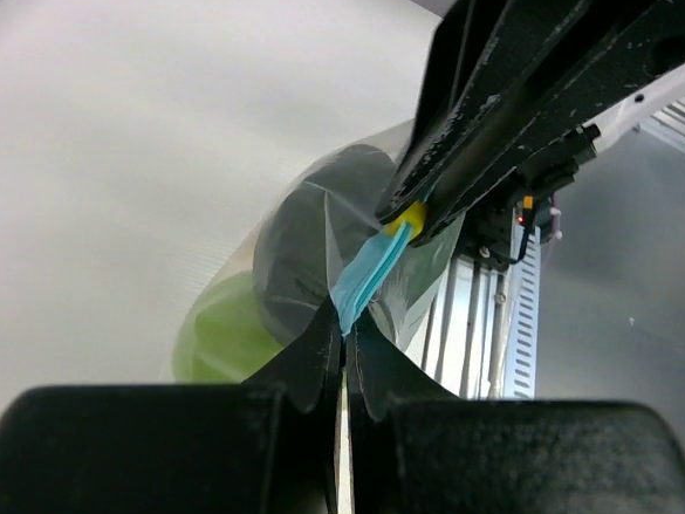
The surface at 656,230 lies at a distance from the surface at 22,2 of about 803 millimetres.
A string stretched from the surface at 335,74 to the surface at 117,299 would measure 341 millimetres.
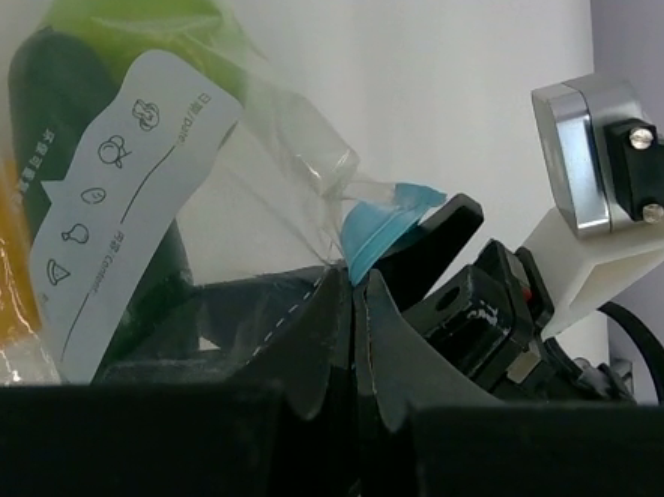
The surface at 128,144 lies at a distance from the surface at 613,185 of about 144 millimetres.
A string stretched from the zip-top bag at pixel 162,149 to the surface at 439,33 would measure 316 millimetres.
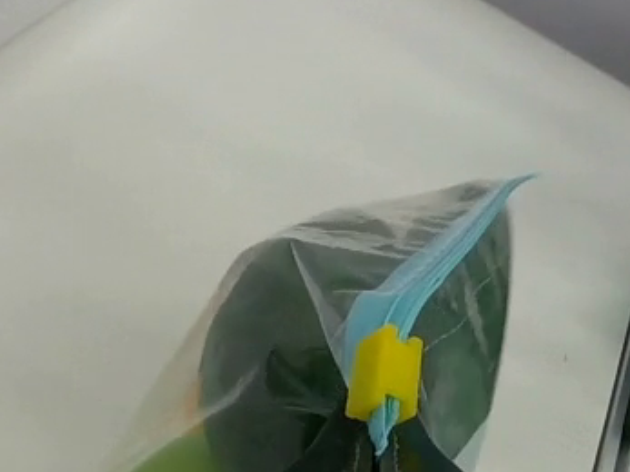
The surface at 431,108 lies at a distance from the yellow slider at pixel 383,373 of about 494 millimetres.
A string stretched from the aluminium rail at pixel 623,389 to the surface at 614,184 would measure 193 millimetres.
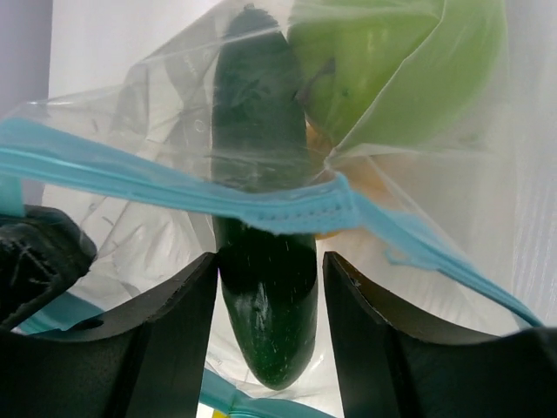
The surface at 116,63 lies at a distance from the surface at 489,306 of about 431 millimetres.
A string stretched from the surface at 145,37 to the surface at 273,337 would measure 350 millimetres.
